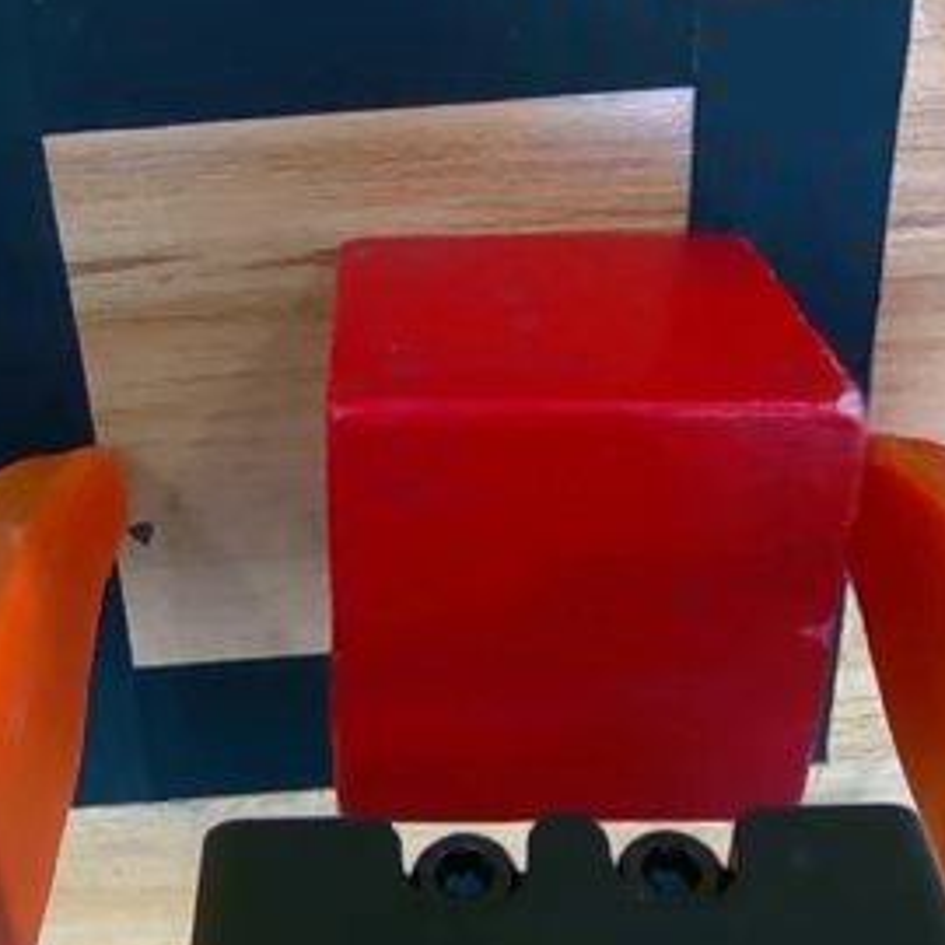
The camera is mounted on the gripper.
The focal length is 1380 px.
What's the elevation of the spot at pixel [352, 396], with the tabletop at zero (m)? Roughly 0.041 metres
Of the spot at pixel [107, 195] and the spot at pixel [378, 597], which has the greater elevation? The spot at pixel [378, 597]
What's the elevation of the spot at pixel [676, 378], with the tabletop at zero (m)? Roughly 0.038 metres
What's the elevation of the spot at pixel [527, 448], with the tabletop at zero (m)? Roughly 0.042 metres
